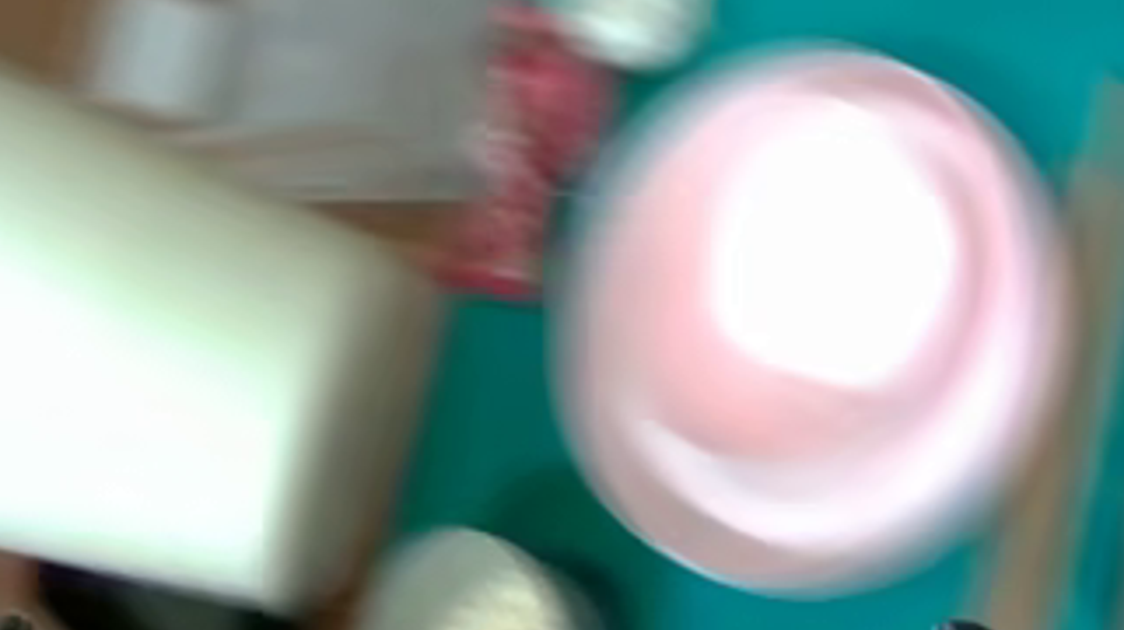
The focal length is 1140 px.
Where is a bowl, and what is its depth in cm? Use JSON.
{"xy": [817, 288], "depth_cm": 40.6}
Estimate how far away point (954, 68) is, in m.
0.39
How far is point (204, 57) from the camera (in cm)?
77.1
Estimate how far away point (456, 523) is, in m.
0.51
